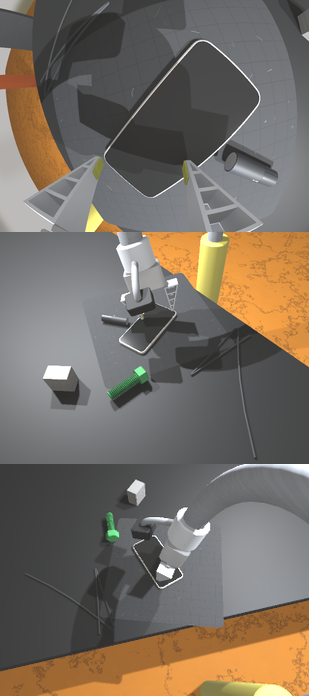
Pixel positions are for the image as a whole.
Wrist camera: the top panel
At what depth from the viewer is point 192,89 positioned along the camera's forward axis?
0.087 m

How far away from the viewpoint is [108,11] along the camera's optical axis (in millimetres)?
100

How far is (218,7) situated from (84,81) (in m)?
0.158

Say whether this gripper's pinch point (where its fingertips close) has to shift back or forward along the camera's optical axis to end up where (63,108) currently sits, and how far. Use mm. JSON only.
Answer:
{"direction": "forward", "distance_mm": 41}

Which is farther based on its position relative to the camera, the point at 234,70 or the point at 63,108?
the point at 63,108

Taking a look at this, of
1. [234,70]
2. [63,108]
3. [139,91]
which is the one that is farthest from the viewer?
[63,108]

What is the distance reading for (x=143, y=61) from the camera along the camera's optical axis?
10.0cm

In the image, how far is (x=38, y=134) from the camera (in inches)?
48.74

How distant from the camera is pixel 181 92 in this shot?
89mm

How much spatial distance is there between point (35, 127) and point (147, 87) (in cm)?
208.6

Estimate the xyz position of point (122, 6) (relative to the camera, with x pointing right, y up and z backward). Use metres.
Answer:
(-0.035, 0.119, -0.095)

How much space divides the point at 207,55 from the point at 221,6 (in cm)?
6.2

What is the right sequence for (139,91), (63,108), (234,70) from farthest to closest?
1. (63,108)
2. (139,91)
3. (234,70)

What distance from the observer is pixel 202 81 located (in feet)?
0.274

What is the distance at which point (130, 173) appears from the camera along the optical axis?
0.113 m

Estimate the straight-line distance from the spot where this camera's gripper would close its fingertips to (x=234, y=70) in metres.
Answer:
0.104

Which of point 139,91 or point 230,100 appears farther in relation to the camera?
point 139,91

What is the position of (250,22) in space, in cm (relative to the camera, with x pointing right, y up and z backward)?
(9.0, 8.8, -6.7)

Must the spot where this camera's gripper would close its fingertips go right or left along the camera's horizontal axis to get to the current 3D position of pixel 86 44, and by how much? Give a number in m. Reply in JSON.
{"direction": "left", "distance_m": 0.069}

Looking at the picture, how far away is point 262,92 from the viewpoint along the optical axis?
77 mm

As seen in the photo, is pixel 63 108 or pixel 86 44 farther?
pixel 63 108

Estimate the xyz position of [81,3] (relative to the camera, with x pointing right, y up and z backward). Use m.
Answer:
(-0.108, 0.168, -0.106)

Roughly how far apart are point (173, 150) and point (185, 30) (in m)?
0.102

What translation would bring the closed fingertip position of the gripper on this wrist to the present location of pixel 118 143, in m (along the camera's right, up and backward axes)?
(-0.022, 0.013, -0.015)

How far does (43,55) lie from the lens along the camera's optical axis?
0.140 m

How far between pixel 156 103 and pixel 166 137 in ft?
0.092

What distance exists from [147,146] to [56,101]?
14.9 centimetres
